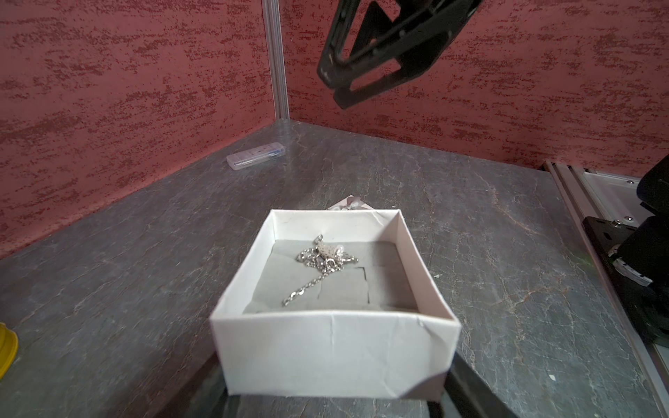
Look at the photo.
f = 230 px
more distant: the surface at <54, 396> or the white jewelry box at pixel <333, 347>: The surface at <54, 396>.
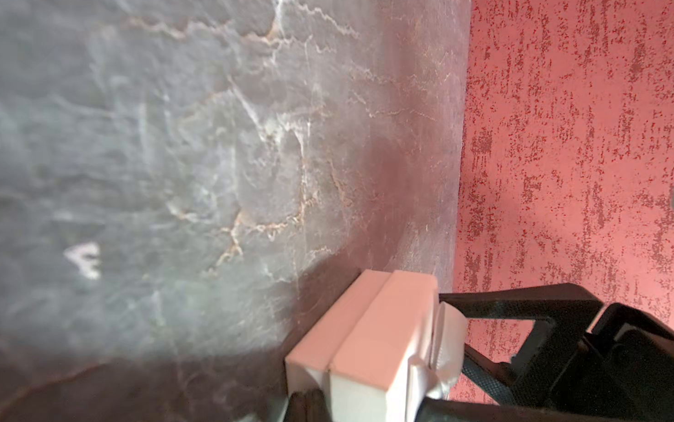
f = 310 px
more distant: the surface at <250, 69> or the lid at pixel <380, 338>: The lid at pixel <380, 338>.
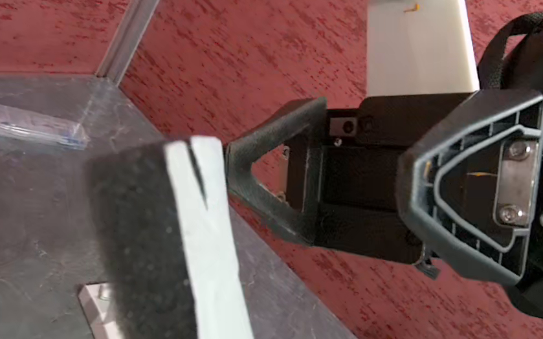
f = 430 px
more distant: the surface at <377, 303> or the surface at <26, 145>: The surface at <377, 303>.
